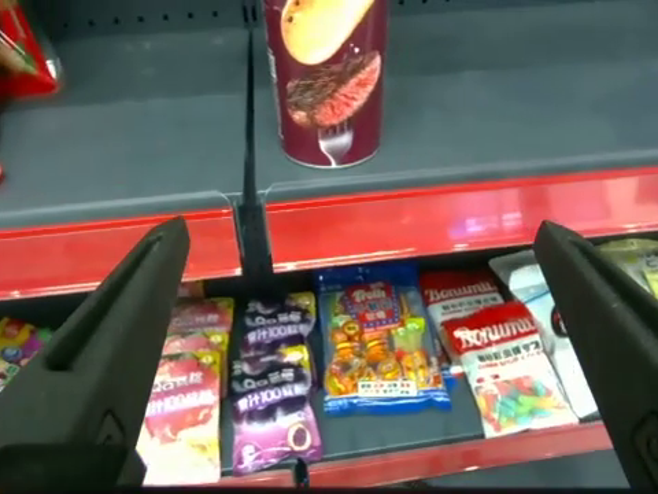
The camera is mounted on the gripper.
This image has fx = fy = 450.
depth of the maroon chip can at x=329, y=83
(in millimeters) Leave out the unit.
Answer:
234
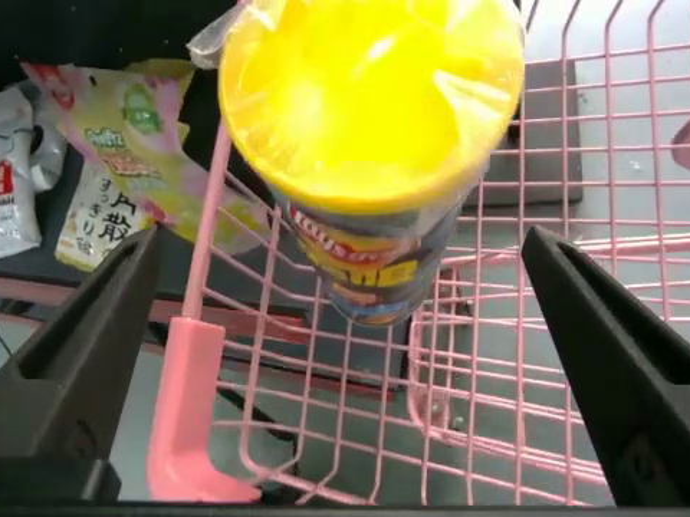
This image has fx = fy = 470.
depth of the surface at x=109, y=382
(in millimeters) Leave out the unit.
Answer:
88
